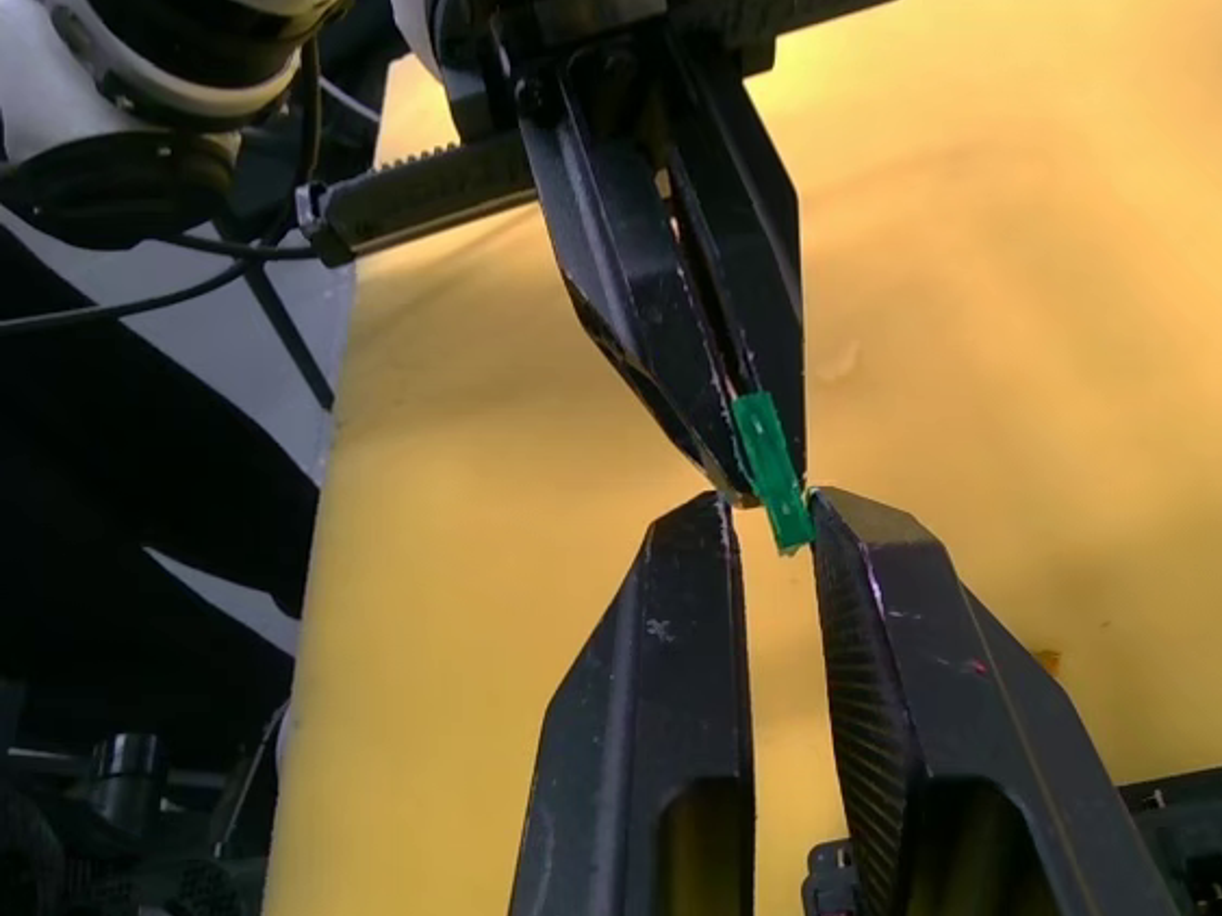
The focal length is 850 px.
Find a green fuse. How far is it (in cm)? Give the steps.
Pixel: (773, 480)
Opposite edges: (746, 395), (796, 547)
Size in pixels = √((796 − 746)² + (547 − 395)²) = 160 px
True size ≈ 1.8 cm
Distance = focal length × true size / size in pixels = 850 × 1.8 / 160 = 9.6 cm
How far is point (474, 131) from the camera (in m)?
0.14
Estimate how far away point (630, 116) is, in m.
0.12
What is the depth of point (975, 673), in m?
0.07
